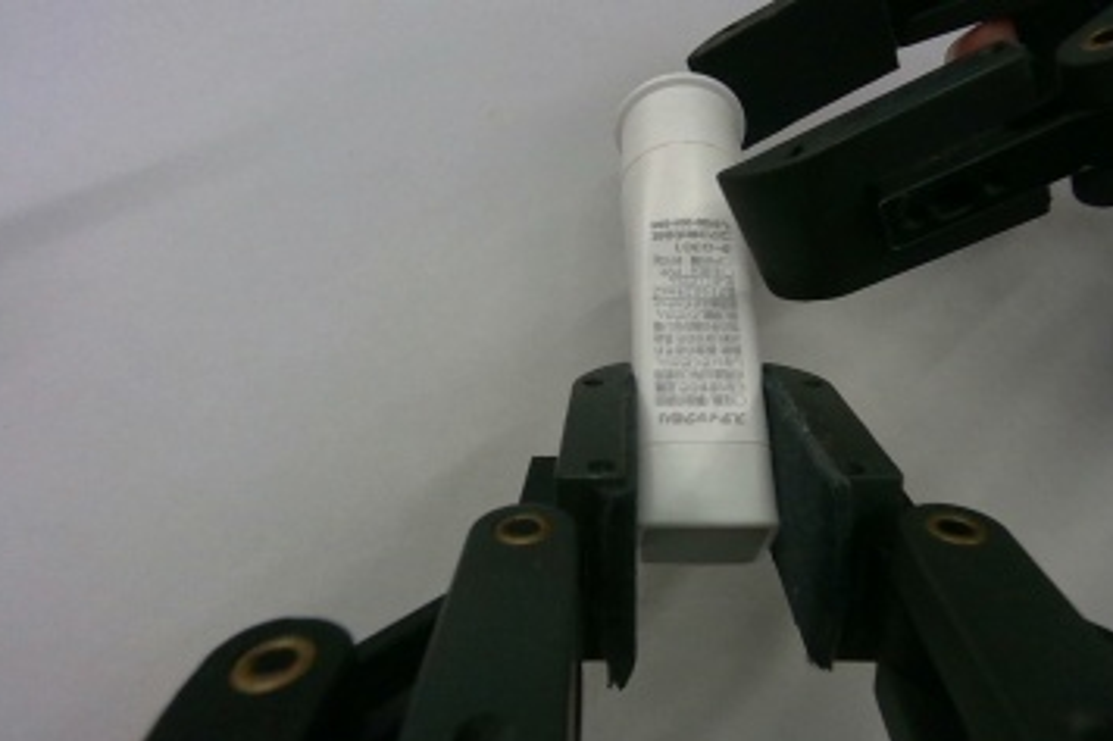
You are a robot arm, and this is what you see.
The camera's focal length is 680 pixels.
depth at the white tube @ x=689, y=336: 9 cm
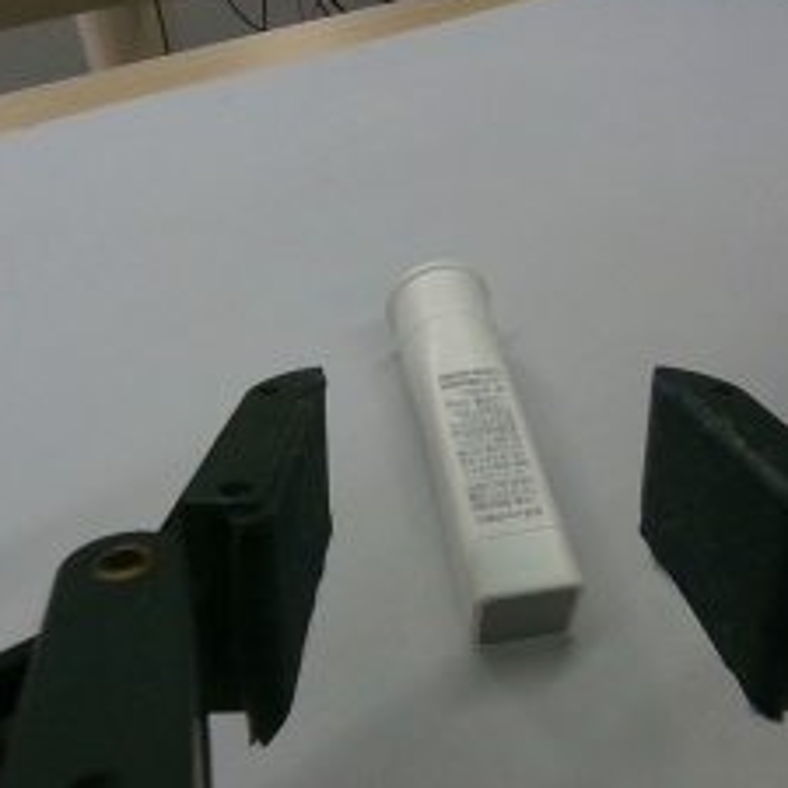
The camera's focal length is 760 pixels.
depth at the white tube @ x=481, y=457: 15 cm
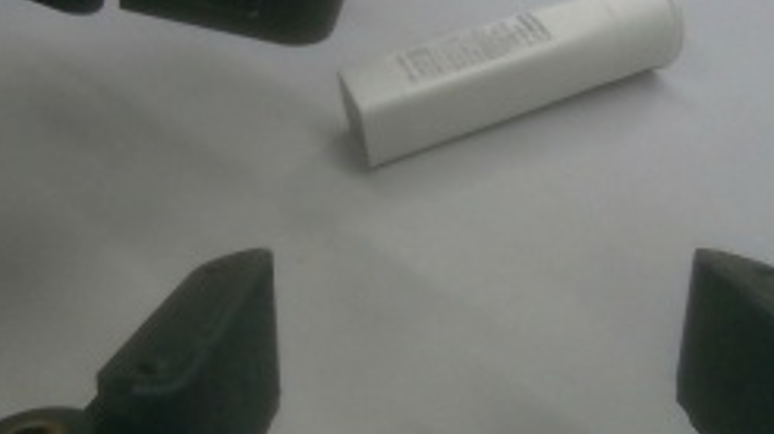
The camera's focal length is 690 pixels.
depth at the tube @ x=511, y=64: 17 cm
